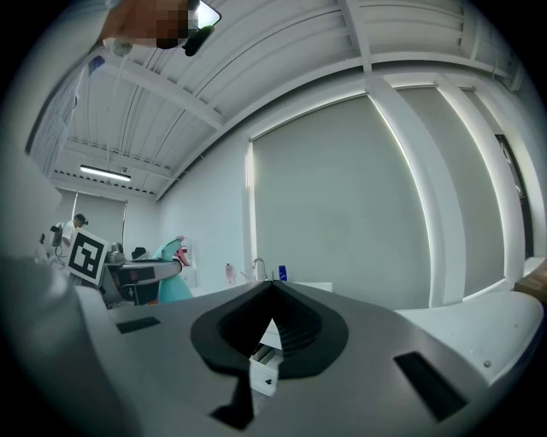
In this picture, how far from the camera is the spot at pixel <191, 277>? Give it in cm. approximately 163 centimeters
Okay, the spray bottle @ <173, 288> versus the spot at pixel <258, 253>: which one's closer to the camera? the spray bottle @ <173, 288>
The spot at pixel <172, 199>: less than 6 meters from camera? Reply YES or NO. YES
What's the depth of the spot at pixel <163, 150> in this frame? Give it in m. approximately 1.94 meters
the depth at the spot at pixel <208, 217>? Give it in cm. approximately 166 centimeters
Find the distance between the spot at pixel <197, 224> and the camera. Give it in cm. approximately 182 centimeters
